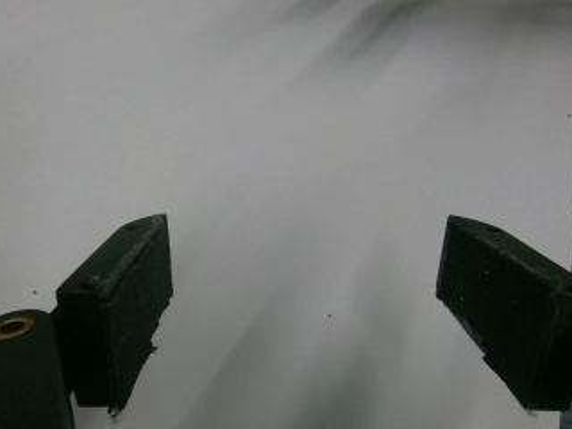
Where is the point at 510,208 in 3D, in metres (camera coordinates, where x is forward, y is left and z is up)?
(0.172, -0.097, 0.003)

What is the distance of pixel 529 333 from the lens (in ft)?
0.235

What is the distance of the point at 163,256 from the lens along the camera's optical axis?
91mm

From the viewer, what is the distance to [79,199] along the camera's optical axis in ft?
0.544

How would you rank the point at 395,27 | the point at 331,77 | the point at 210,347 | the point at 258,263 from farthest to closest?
the point at 395,27 > the point at 331,77 > the point at 258,263 > the point at 210,347

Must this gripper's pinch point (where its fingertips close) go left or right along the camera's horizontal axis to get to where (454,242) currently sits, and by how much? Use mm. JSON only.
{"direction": "right", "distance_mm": 33}

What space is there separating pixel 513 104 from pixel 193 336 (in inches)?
8.20

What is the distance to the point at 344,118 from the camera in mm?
206

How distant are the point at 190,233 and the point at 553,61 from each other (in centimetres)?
25.0

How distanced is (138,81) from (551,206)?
221 millimetres

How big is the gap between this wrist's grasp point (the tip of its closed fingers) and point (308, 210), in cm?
5.5

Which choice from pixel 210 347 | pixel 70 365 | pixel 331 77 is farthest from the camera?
pixel 331 77

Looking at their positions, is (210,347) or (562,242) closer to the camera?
(210,347)

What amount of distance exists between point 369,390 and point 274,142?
12.0 cm

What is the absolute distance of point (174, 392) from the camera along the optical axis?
0.119m

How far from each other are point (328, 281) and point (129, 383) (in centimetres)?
8.6

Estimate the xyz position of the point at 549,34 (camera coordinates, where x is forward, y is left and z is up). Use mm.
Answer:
(271, -181, 123)

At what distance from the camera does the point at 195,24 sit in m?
0.266

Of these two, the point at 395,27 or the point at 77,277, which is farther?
the point at 395,27

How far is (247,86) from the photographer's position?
0.222 meters

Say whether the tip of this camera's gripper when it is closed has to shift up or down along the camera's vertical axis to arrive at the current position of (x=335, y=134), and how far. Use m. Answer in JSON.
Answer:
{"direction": "up", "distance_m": 0.047}

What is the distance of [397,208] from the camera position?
0.169 metres

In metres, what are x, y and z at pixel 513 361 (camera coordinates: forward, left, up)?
(0.075, -0.043, -0.028)

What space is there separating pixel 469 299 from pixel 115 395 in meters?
0.075

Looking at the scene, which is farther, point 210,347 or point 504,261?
point 210,347

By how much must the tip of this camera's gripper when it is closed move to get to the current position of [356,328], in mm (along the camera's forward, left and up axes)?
(22, -18, -33)

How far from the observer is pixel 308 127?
0.657 ft
